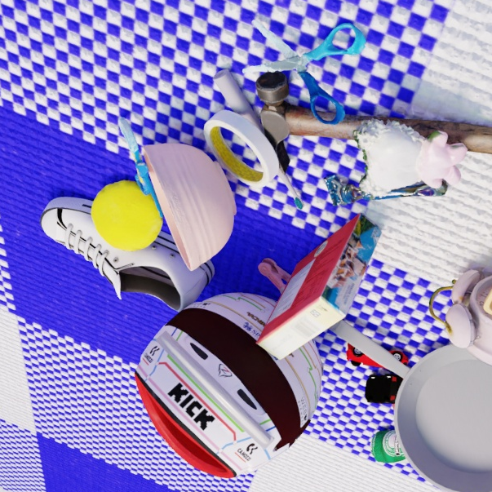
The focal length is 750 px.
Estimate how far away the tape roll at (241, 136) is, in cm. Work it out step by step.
Edges: (212, 116), (273, 180)
Actual span across the view ≈ 9.8 cm
Span in the image = √((273 - 212)² + (180 - 116)²) = 88 px
Distance = focal length · actual span / span in the image = 750 · 9.8 / 88 = 83.5 cm
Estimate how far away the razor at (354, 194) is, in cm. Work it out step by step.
Edges: (325, 183), (446, 192)
Actual span across the view ≈ 13.4 cm
Span in the image = √((446 - 325)² + (192 - 183)²) = 121 px
Distance = focal length · actual span / span in the image = 750 · 13.4 / 121 = 83.1 cm
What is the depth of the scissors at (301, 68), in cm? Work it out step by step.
Edges: (255, 20), (341, 120)
Actual span across the view ≈ 12.8 cm
Span in the image = √((341 - 255)² + (120 - 20)²) = 132 px
Distance = focal length · actual span / span in the image = 750 · 12.8 / 132 = 72.7 cm
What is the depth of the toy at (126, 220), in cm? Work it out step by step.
Edges: (90, 216), (161, 216)
Actual span across the view ≈ 9.1 cm
Span in the image = 161 - 90 = 71 px
Distance = focal length · actual span / span in the image = 750 · 9.1 / 71 = 96.1 cm
